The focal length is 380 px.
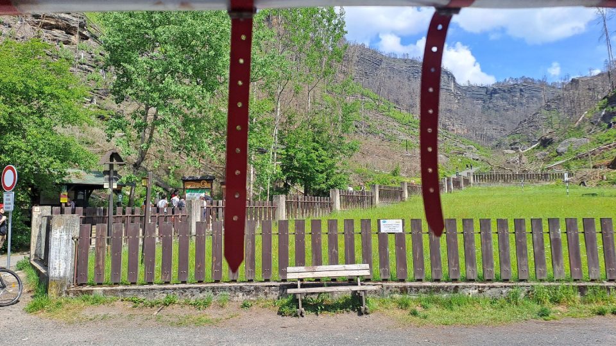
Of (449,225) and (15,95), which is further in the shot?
(15,95)

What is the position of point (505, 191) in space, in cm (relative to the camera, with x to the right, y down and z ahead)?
(1536, 142, 2975)

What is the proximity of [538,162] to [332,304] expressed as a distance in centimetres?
6001

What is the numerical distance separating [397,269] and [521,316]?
191 cm

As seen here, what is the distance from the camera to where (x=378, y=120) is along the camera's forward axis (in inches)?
2186

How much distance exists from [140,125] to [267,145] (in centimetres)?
604

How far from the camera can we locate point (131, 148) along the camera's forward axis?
623 inches

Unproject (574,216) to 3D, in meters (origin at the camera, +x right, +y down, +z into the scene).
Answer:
(9.22, 1.50, 13.26)

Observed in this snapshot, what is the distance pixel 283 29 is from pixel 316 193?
412 inches

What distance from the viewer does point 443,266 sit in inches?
287

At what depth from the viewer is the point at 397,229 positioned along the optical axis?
6684mm

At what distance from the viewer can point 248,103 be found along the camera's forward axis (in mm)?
954

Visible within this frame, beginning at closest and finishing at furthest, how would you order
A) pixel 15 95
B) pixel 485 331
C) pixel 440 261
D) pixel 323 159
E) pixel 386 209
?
pixel 485 331 → pixel 440 261 → pixel 15 95 → pixel 386 209 → pixel 323 159

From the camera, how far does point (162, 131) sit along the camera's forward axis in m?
16.0

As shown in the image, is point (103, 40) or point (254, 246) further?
point (103, 40)

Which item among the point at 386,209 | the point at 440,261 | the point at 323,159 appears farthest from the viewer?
the point at 323,159

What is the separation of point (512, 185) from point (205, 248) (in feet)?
130

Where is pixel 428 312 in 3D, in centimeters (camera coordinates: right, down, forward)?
(185, 214, 587)

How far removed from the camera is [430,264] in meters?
6.57

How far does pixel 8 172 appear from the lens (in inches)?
362

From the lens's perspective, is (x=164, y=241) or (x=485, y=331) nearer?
(x=485, y=331)

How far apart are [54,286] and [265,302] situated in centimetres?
354

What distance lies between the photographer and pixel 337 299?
624 centimetres
